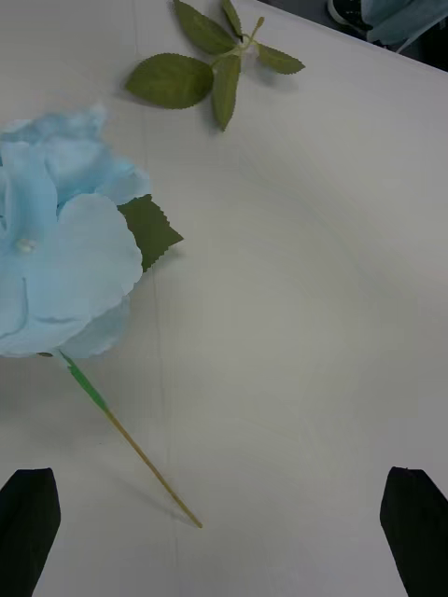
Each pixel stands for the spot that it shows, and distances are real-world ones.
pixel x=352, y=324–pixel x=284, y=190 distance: 140 millimetres.
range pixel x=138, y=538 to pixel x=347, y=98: 429 millimetres.
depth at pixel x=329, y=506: 319 millimetres.
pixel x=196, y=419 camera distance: 270 millimetres.
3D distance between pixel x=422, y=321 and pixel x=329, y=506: 214 millimetres.
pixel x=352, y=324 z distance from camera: 347 millimetres.
